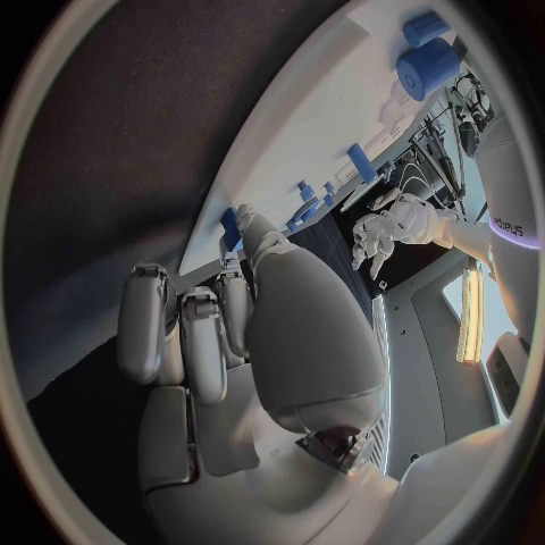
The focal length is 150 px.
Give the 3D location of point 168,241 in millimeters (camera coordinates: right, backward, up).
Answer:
(-89, -119, 22)

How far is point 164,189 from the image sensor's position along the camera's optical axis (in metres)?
0.075

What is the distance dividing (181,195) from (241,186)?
0.042 m

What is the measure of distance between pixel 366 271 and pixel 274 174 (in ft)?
9.889

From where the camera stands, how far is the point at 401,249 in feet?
7.182

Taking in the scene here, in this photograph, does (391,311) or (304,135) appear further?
(391,311)

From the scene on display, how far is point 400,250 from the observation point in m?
2.205

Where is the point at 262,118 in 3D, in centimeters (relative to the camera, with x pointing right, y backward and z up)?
(-0.3, -6.8, 6.8)

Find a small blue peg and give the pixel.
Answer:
(229,231)

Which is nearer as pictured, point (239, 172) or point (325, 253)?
point (239, 172)

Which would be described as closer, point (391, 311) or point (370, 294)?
point (391, 311)

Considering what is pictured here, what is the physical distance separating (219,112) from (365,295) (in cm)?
282.4

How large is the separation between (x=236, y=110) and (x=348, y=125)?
0.103 metres

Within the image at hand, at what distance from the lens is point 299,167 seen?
128mm

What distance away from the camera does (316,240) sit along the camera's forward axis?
5.008ft

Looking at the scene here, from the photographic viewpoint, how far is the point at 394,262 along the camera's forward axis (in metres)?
2.306

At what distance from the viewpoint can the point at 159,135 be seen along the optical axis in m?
0.048

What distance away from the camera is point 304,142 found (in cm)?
9.5
